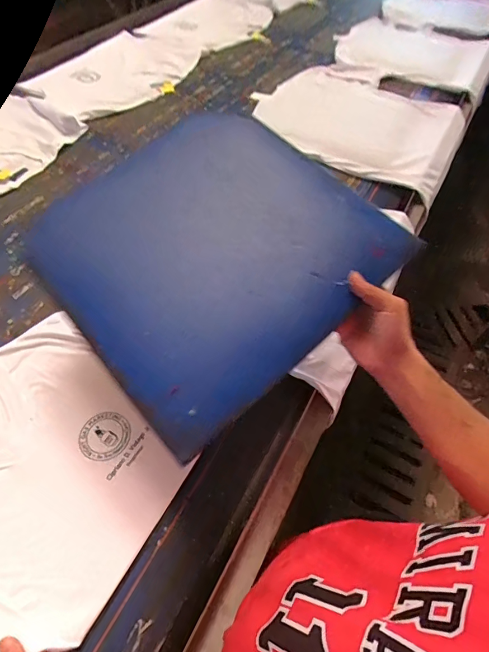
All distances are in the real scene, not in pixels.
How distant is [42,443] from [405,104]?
3.956 feet

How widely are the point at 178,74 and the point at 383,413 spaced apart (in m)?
1.105

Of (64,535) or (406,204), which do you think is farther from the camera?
(406,204)

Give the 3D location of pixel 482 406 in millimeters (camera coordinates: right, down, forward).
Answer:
(1012, 342, 1705)

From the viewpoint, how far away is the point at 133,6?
2007 millimetres

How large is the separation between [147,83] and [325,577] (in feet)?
4.173

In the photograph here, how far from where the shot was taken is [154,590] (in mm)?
497

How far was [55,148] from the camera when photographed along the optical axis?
3.162 ft

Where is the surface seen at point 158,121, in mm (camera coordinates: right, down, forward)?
(-231, -546, 1068)

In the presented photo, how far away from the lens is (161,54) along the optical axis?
1243mm

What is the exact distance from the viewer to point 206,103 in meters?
1.143

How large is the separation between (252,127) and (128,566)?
62.8 centimetres

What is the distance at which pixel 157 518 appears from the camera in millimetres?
537

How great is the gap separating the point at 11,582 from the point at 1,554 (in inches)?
1.47

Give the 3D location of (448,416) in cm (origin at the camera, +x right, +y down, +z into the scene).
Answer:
(23.9, 10.6, 46.9)

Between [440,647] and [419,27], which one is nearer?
[440,647]

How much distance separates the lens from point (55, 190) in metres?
0.891

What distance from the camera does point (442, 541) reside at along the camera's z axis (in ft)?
0.954

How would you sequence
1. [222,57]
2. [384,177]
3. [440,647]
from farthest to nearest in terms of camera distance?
[222,57], [384,177], [440,647]

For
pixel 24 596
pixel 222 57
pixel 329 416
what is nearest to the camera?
pixel 24 596

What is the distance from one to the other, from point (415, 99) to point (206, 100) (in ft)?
1.903

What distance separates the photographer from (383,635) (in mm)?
251

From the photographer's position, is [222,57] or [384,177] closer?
[384,177]
